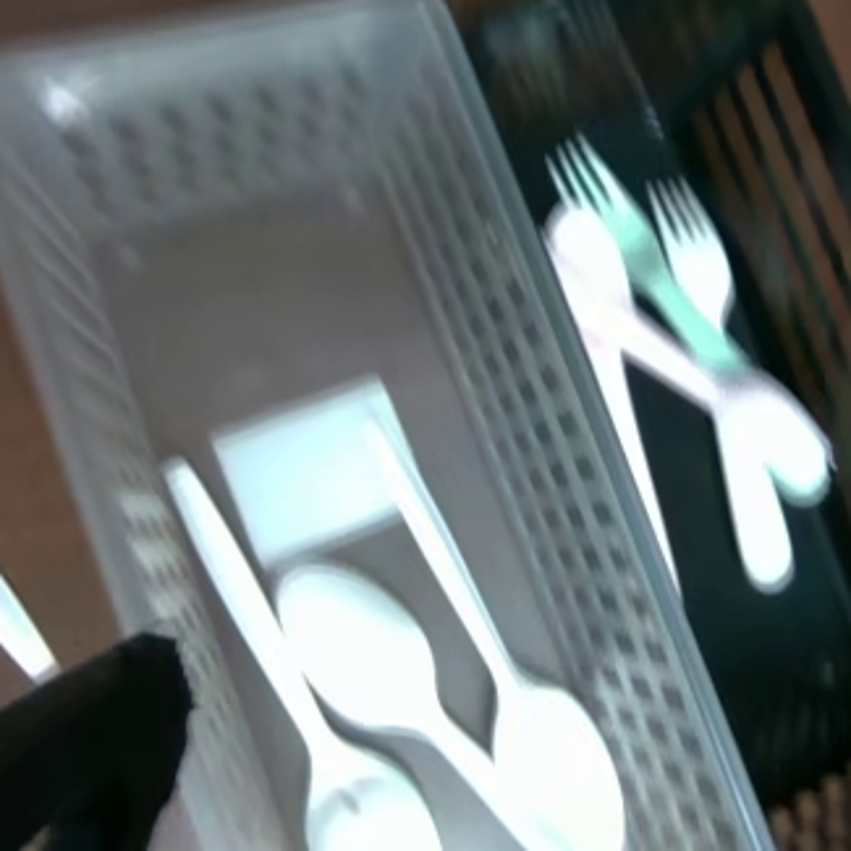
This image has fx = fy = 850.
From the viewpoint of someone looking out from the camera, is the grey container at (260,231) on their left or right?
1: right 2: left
2
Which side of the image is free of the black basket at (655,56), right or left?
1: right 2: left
2
